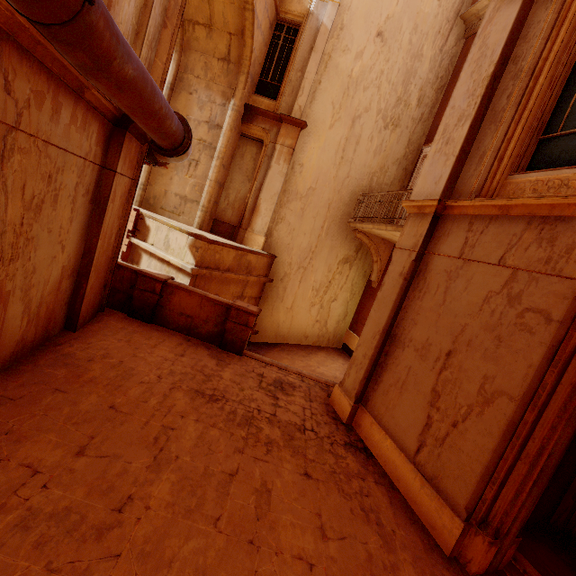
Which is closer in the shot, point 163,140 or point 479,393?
point 479,393

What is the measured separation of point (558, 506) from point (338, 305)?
8.34 metres

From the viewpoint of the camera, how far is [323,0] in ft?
31.6

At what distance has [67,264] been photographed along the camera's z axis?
4.91 metres

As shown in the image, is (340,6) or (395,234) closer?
(395,234)

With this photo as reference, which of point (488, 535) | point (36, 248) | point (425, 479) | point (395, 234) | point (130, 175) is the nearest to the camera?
point (488, 535)

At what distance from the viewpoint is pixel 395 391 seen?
5.13 meters

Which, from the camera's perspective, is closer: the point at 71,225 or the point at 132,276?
the point at 71,225

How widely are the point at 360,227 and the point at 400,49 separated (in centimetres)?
658

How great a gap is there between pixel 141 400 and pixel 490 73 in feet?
25.6

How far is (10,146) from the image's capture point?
2.94 meters

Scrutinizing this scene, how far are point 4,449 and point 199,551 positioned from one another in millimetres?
2278

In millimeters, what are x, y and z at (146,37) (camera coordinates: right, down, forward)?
(-2430, -4297, 4938)

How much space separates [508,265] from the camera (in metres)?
3.94

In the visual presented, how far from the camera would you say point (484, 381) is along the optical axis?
3.83 m

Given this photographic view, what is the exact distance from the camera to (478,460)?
12.0 ft

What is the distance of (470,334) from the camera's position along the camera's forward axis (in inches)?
165

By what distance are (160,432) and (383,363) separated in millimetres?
3982

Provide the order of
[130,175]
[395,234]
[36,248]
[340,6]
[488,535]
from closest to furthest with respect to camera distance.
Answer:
[488,535] → [36,248] → [130,175] → [395,234] → [340,6]

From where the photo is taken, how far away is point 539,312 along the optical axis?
348 cm

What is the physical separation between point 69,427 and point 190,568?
7.18 ft

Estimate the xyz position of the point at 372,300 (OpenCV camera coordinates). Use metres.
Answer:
(3.36, 0.49, 11.50)

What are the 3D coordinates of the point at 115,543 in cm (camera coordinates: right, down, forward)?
(-153, 226, 255)
